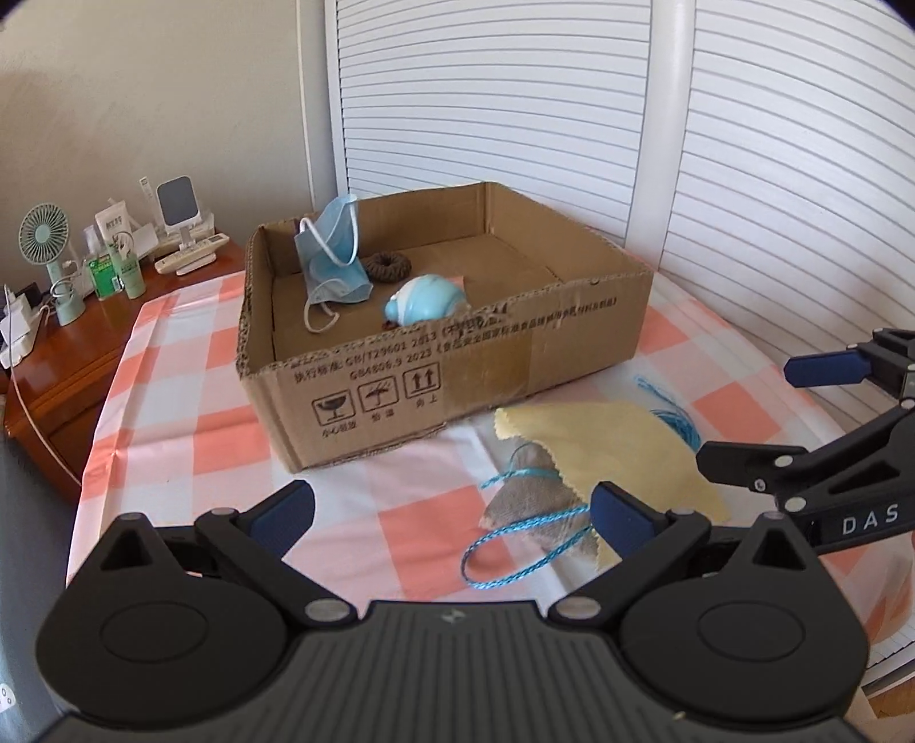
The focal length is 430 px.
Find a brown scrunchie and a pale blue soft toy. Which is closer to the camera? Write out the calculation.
Brown scrunchie: pixel (382, 267), depth ≈ 36.1 cm
Pale blue soft toy: pixel (427, 298), depth ≈ 26.3 cm
Comparison: 26.3 < 36.1
Closer to the camera: pale blue soft toy
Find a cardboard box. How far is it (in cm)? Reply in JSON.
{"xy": [557, 300], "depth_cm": 22.5}
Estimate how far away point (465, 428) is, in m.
0.255
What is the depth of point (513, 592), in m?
0.178
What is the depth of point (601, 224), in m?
0.526
